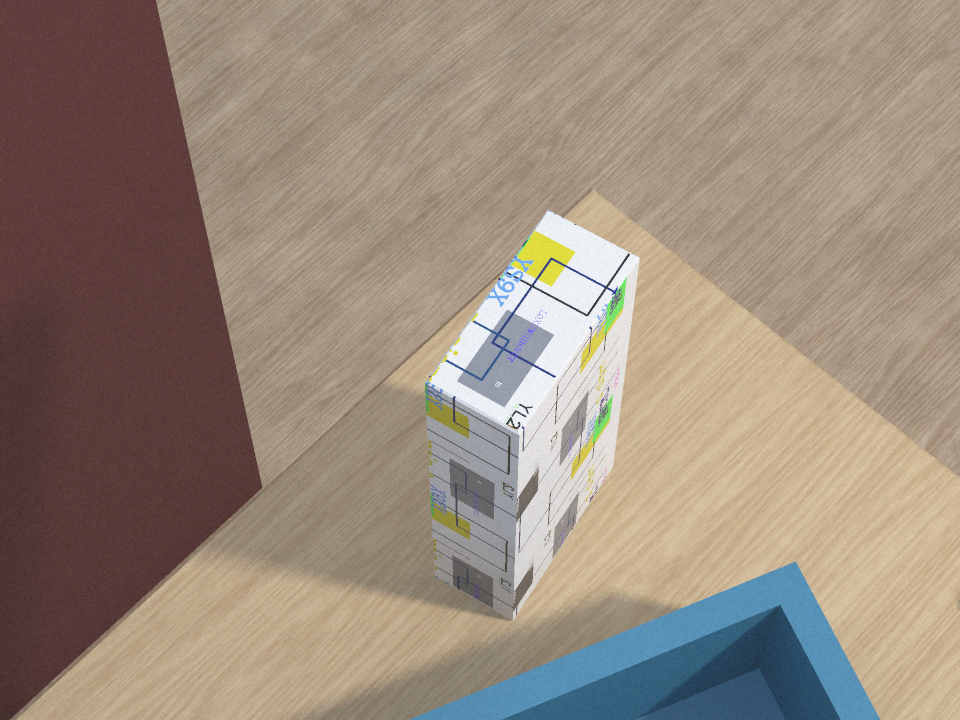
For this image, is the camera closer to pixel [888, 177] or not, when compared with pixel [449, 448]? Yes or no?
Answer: no
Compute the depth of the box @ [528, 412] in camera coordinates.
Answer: 74.8 centimetres
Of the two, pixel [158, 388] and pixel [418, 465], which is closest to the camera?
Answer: pixel [418, 465]
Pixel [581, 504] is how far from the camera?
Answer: 91.3 centimetres
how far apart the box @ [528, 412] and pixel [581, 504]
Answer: 17.3 centimetres
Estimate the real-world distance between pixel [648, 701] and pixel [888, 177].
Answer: 127.1 centimetres
